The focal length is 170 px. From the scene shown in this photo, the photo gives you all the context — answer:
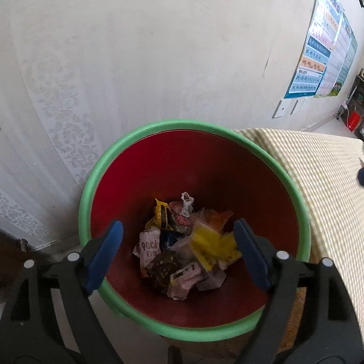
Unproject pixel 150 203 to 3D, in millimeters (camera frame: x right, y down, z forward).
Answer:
(-58, 41, 317)

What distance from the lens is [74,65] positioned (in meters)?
0.165

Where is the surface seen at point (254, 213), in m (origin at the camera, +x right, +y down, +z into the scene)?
(0.115, 0.050, 0.252)

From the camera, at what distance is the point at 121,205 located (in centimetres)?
23.3

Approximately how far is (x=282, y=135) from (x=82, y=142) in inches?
14.80

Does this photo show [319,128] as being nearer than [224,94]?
No

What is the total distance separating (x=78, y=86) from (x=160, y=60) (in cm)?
13.9

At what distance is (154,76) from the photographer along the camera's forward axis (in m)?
0.253

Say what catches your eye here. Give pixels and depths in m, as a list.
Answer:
- bin (152, 127): 0.202 m
- pink wrapper (184, 277): 0.252 m
- yellow carton (212, 247): 0.244 m

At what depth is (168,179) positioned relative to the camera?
11.35 inches

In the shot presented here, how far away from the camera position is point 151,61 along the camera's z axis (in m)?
0.227

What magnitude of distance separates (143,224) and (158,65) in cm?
29.5

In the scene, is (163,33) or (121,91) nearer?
(163,33)

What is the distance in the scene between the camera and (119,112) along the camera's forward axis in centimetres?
27.7

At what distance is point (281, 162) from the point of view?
0.240 m

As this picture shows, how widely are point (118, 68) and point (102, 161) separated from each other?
157 millimetres

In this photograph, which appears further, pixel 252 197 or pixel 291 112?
pixel 291 112

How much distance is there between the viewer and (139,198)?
0.278 m
